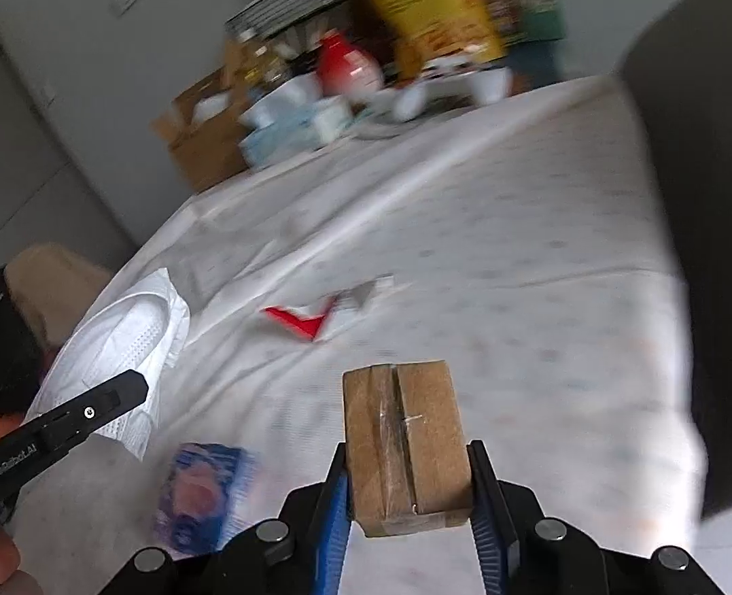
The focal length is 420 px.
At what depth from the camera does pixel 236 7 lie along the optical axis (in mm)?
871

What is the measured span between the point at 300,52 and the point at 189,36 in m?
0.483

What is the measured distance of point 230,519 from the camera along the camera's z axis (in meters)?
0.178

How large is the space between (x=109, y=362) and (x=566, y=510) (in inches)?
8.42

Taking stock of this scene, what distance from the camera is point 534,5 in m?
0.616

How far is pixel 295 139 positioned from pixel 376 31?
0.442 meters

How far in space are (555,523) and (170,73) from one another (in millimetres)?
1413

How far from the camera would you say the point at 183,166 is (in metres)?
0.666

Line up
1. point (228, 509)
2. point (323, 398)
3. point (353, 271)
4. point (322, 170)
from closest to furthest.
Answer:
point (228, 509) → point (323, 398) → point (353, 271) → point (322, 170)

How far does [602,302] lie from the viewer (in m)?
0.194

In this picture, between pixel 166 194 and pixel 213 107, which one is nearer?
pixel 213 107

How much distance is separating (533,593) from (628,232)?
23.5 cm

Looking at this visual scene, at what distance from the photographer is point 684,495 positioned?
12.0 cm

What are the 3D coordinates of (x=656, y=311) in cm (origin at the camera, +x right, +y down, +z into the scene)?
(14.9, 0.4, 17.9)

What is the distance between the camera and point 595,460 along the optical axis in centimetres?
14.1

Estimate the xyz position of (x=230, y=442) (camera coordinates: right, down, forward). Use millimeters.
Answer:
(-84, 85, 234)

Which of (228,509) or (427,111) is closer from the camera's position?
(228,509)

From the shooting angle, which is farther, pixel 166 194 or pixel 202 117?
pixel 166 194

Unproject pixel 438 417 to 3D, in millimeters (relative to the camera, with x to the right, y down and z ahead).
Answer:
(20, 33, 111)

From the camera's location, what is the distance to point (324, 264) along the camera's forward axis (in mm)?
329

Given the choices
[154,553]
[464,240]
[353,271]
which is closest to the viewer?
[154,553]

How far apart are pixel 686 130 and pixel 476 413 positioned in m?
0.419

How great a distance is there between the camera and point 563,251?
23.4 cm
